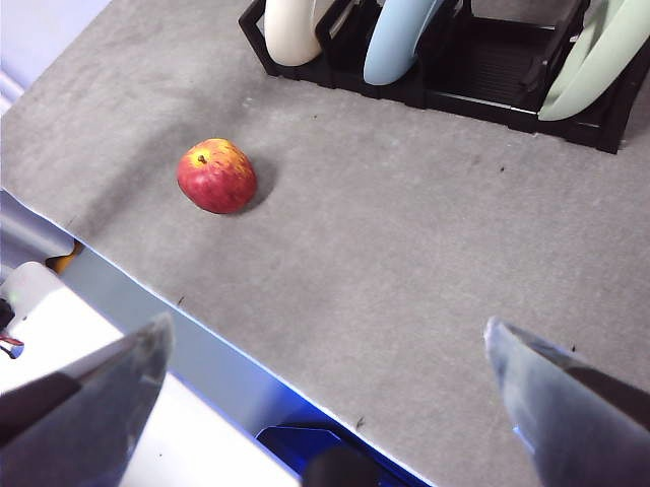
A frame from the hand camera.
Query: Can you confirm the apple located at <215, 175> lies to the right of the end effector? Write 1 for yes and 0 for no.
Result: 0
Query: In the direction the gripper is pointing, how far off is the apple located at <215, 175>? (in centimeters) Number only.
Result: 31.8
